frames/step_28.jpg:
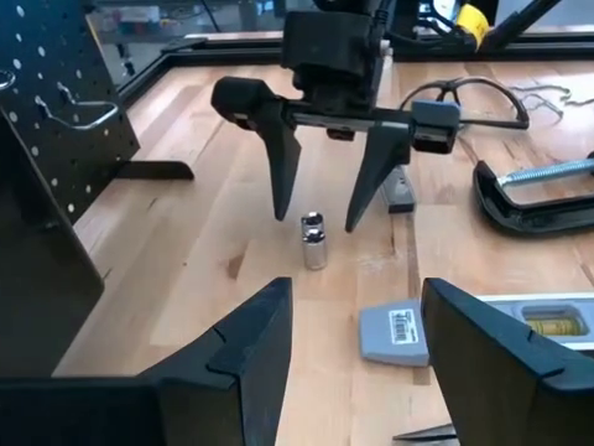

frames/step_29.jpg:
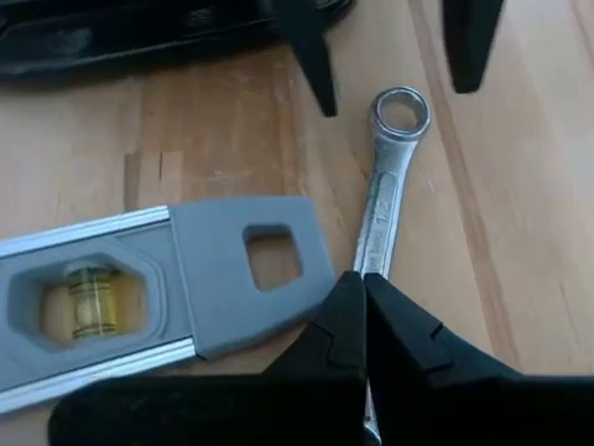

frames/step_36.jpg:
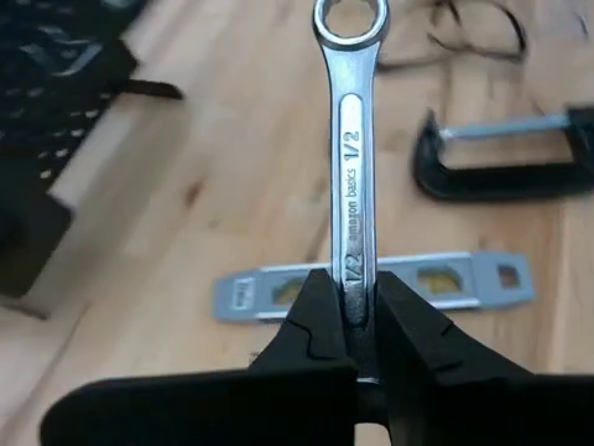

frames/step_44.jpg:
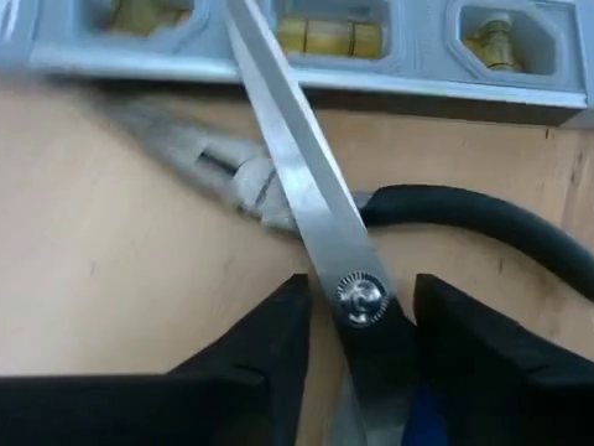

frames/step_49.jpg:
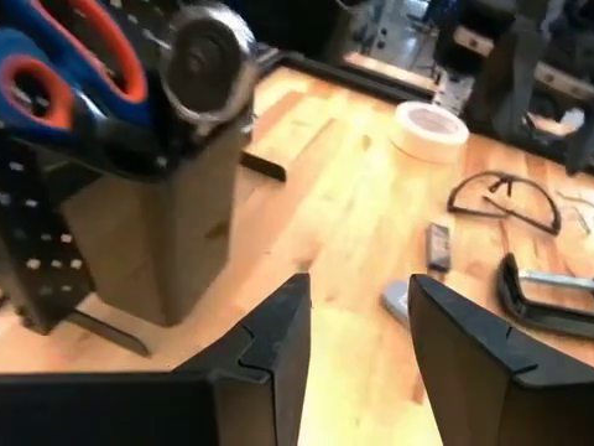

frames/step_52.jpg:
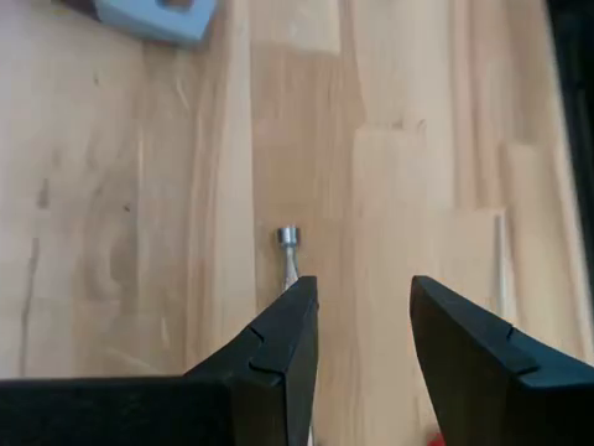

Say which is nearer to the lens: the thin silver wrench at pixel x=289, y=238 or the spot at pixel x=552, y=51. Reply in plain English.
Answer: Of the thin silver wrench at pixel x=289, y=238 and the spot at pixel x=552, y=51, the camera is closer to the thin silver wrench at pixel x=289, y=238.
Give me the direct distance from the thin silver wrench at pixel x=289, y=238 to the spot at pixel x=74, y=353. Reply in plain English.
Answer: Between the thin silver wrench at pixel x=289, y=238 and the spot at pixel x=74, y=353, the distance is 8.5 cm.
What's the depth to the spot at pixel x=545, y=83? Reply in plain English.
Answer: The spot at pixel x=545, y=83 is at a depth of 22.6 cm.
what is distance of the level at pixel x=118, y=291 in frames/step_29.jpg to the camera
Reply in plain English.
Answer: The range from the camera to the level at pixel x=118, y=291 in frames/step_29.jpg is 10.8 cm.
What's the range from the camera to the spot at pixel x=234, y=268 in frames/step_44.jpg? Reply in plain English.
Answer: From the lens, the spot at pixel x=234, y=268 in frames/step_44.jpg is about 11.3 cm away.
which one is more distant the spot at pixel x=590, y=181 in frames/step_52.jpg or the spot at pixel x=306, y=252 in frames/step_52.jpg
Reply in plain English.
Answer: For the spot at pixel x=590, y=181 in frames/step_52.jpg versus the spot at pixel x=306, y=252 in frames/step_52.jpg, the deeper object is the spot at pixel x=590, y=181 in frames/step_52.jpg.
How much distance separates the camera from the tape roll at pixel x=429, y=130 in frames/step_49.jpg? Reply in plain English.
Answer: Along the camera's viewing axis, the tape roll at pixel x=429, y=130 in frames/step_49.jpg is 61.3 cm out.
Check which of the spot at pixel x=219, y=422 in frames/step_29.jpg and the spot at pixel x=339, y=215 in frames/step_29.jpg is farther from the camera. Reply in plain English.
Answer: Of the spot at pixel x=219, y=422 in frames/step_29.jpg and the spot at pixel x=339, y=215 in frames/step_29.jpg, the camera is farther from the spot at pixel x=339, y=215 in frames/step_29.jpg.
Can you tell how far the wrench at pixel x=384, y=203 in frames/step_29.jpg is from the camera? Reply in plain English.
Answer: The depth of the wrench at pixel x=384, y=203 in frames/step_29.jpg is 11.8 cm.
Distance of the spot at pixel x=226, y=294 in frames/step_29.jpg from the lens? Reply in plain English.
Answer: The range from the camera to the spot at pixel x=226, y=294 in frames/step_29.jpg is 9.7 cm.
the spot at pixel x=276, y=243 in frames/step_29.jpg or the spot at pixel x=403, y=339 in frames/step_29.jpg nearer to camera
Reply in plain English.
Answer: Checking the spot at pixel x=276, y=243 in frames/step_29.jpg against the spot at pixel x=403, y=339 in frames/step_29.jpg, the one with less depth is the spot at pixel x=403, y=339 in frames/step_29.jpg.
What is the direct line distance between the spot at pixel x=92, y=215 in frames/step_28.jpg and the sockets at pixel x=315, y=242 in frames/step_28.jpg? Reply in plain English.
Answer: The vector from the spot at pixel x=92, y=215 in frames/step_28.jpg to the sockets at pixel x=315, y=242 in frames/step_28.jpg has a length of 22.0 cm.
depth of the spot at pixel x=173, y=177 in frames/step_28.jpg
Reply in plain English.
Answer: The spot at pixel x=173, y=177 in frames/step_28.jpg lies at roughly 41.1 cm from the camera.
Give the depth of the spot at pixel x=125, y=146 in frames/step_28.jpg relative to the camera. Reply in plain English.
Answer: Seen from the camera, the spot at pixel x=125, y=146 in frames/step_28.jpg lies at a depth of 40.4 cm.
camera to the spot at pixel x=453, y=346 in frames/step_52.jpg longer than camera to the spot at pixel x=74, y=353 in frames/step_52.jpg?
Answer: no
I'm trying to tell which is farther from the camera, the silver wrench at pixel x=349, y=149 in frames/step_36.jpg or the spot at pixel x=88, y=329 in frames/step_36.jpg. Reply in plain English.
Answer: Between the silver wrench at pixel x=349, y=149 in frames/step_36.jpg and the spot at pixel x=88, y=329 in frames/step_36.jpg, the object deeper in the scene is the spot at pixel x=88, y=329 in frames/step_36.jpg.
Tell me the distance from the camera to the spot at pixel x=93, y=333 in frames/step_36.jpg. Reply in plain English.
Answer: The estimated depth of the spot at pixel x=93, y=333 in frames/step_36.jpg from the camera is 33.7 cm.
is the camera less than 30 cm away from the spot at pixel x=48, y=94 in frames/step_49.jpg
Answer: yes
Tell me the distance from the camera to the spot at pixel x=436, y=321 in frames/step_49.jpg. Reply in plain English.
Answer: The depth of the spot at pixel x=436, y=321 in frames/step_49.jpg is 8.4 cm.
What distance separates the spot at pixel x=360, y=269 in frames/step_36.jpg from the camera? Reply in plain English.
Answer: The estimated depth of the spot at pixel x=360, y=269 in frames/step_36.jpg from the camera is 10.1 cm.
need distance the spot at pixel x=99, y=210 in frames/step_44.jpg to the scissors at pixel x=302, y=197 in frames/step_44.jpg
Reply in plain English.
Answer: Going straight from the spot at pixel x=99, y=210 in frames/step_44.jpg to the scissors at pixel x=302, y=197 in frames/step_44.jpg covers 5.8 cm.
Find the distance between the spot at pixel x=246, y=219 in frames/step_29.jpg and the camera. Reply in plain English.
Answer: The camera is separated from the spot at pixel x=246, y=219 in frames/step_29.jpg by 10.8 cm.
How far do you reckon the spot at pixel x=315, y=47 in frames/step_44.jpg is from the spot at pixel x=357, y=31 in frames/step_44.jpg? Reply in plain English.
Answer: Measured in 3D, the distance from the spot at pixel x=315, y=47 in frames/step_44.jpg to the spot at pixel x=357, y=31 in frames/step_44.jpg is 1.3 cm.
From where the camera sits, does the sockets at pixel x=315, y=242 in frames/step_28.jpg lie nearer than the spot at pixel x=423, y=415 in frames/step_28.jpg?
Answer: no
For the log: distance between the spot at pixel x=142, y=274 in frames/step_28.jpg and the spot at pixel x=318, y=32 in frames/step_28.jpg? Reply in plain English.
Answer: The straight-line distance between the spot at pixel x=142, y=274 in frames/step_28.jpg and the spot at pixel x=318, y=32 in frames/step_28.jpg is 21.3 cm.
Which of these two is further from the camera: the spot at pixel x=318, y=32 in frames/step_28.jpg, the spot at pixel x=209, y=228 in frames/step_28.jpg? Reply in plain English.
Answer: Looking at the spot at pixel x=318, y=32 in frames/step_28.jpg and the spot at pixel x=209, y=228 in frames/step_28.jpg, the one further back is the spot at pixel x=209, y=228 in frames/step_28.jpg.
